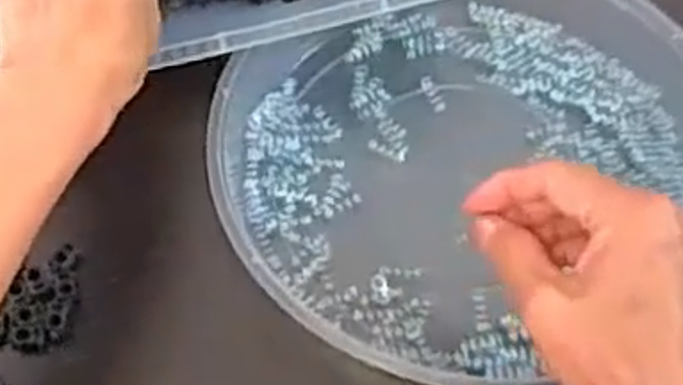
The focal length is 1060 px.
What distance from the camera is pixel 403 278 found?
48.5 cm

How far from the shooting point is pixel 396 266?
0.493 meters

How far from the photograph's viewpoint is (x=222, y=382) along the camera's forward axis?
538 mm

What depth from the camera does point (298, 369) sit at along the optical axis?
54.1cm

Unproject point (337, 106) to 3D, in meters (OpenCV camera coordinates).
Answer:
(-0.002, -0.043, 0.532)

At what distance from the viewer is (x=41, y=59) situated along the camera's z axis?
396 mm

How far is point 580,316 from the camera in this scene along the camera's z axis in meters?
0.375

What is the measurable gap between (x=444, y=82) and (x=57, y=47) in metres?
0.215

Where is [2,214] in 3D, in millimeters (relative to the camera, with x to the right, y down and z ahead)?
(-119, 8, 363)

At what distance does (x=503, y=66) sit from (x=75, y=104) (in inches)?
9.45

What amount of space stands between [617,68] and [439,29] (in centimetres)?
8.9

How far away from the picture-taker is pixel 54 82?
0.391 meters

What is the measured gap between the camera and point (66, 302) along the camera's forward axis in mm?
468

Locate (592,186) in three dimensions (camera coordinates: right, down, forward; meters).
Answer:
(0.090, -0.002, 0.397)

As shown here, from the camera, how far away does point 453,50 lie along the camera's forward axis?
0.552 m

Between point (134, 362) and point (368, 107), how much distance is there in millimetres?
173

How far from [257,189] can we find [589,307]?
183mm

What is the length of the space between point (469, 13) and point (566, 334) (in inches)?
9.29
